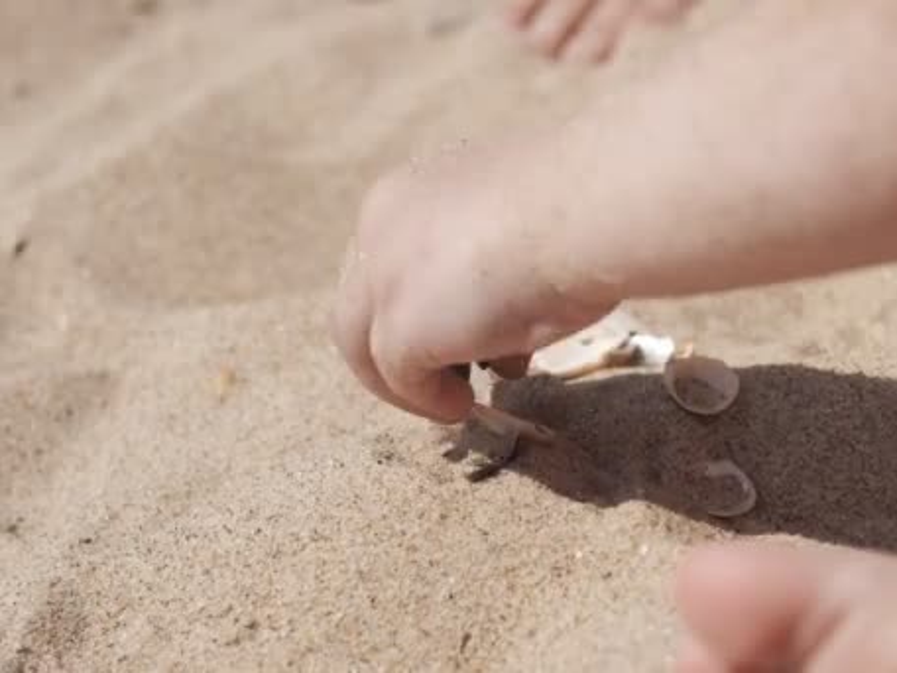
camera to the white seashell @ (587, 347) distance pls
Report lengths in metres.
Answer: 0.538 m
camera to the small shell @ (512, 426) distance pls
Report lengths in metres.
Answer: 0.491 m
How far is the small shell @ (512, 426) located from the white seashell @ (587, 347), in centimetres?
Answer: 5.4 cm
